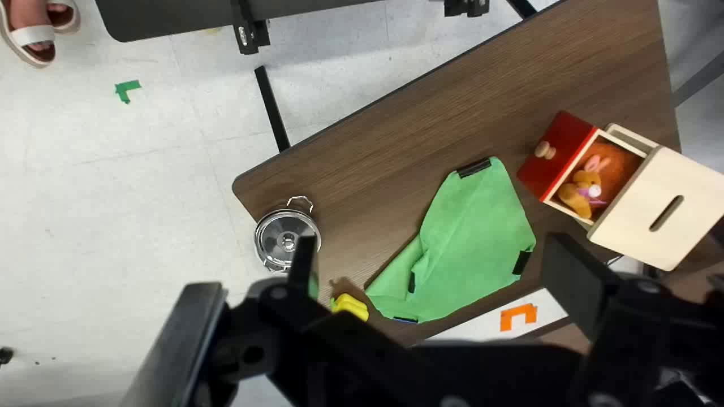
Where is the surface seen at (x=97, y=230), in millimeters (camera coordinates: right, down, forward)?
(-975, 94, 1525)

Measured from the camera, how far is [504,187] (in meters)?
0.69

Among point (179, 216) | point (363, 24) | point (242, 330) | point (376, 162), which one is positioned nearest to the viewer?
point (242, 330)

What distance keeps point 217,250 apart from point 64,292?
0.65 m

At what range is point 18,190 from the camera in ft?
4.71

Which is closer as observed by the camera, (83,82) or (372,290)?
(372,290)

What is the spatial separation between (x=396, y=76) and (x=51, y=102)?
3.572ft

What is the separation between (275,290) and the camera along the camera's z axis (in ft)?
0.38

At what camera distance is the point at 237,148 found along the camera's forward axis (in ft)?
4.62

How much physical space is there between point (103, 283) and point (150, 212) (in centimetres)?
40.4

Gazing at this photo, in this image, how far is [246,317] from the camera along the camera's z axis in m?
0.11

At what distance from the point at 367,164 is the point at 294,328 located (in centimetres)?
54.9

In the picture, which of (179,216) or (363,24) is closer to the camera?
(363,24)

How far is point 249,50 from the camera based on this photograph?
522 mm

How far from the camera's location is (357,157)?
24.91 inches

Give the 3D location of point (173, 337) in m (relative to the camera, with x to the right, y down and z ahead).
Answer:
(-0.042, 0.030, 0.093)

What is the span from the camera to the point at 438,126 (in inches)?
24.35
